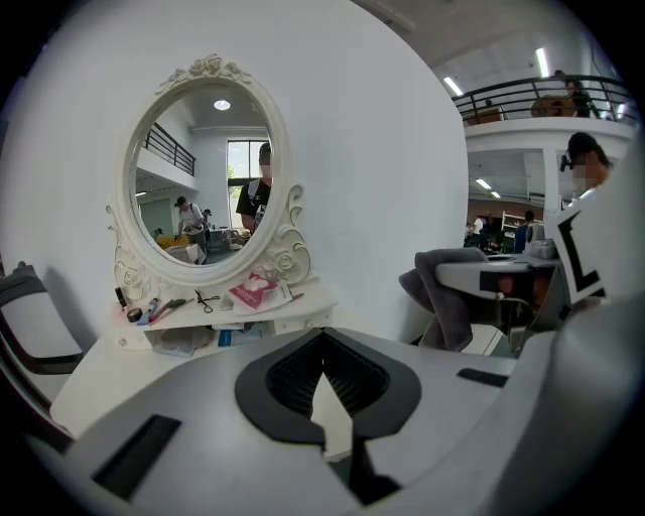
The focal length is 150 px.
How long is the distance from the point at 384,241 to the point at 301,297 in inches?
17.15

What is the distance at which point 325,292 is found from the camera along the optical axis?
18.20 inches

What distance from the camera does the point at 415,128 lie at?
0.553 meters

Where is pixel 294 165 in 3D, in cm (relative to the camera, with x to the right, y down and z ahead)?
(-8.1, -27.3, 41.7)

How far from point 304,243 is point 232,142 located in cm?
38.1

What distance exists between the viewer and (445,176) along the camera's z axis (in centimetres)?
73.2

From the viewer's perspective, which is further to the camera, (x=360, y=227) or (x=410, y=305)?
(x=410, y=305)

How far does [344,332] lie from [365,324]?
2.415 ft

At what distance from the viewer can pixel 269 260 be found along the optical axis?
44.0cm

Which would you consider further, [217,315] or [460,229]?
[460,229]

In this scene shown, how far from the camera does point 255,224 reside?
0.409m

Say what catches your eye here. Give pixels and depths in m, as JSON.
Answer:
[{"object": "cloth", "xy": [442, 292], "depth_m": 0.139}]

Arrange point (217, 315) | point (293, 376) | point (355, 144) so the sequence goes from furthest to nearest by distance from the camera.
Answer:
point (355, 144)
point (217, 315)
point (293, 376)

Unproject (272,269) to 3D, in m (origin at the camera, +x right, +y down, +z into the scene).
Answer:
(-0.148, 0.041, 0.446)

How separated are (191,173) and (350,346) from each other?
56.0cm

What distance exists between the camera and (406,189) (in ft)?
2.035

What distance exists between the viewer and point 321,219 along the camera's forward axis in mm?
508

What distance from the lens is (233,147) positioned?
1.160 ft
